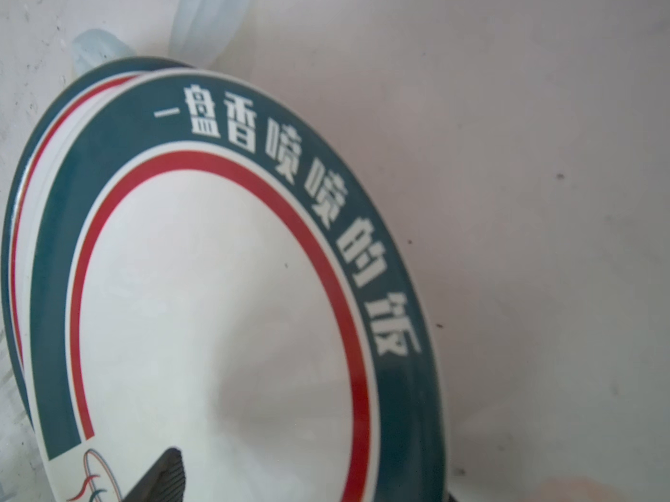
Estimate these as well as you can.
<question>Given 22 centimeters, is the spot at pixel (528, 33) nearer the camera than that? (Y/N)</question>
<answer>Y</answer>
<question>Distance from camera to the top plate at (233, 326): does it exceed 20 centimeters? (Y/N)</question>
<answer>N</answer>
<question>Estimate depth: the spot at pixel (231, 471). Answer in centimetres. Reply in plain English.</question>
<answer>As far as I can tell, the spot at pixel (231, 471) is 10.2 centimeters from the camera.</answer>
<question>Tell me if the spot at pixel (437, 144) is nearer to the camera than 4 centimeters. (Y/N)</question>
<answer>N</answer>
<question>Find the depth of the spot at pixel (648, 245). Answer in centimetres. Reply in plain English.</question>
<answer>Relative to the camera, the spot at pixel (648, 245) sits at a depth of 8.2 centimeters.</answer>
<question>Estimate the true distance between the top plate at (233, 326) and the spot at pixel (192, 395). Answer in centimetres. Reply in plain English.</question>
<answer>The real-world distance between the top plate at (233, 326) and the spot at pixel (192, 395) is approximately 3.4 centimeters.</answer>
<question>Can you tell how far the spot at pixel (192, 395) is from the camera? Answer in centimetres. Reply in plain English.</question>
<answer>The z-distance from the camera to the spot at pixel (192, 395) is 10.8 centimeters.</answer>
